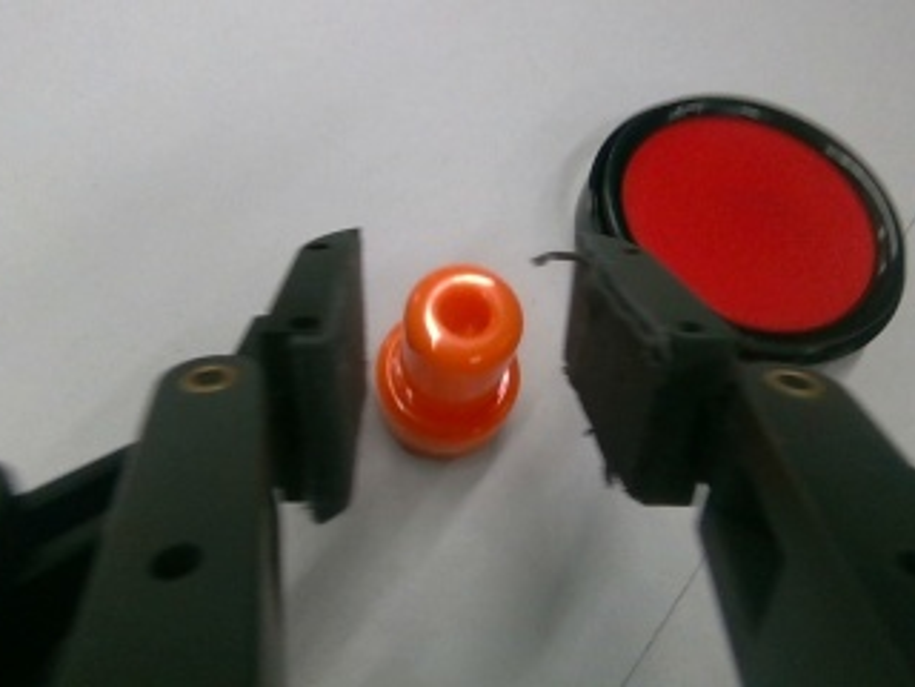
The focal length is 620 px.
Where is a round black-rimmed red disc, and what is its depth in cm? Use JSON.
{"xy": [727, 184], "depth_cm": 13.5}
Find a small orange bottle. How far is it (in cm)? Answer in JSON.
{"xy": [444, 364], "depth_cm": 8.6}
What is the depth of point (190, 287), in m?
0.13
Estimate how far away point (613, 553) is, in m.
0.11
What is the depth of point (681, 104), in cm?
14.2
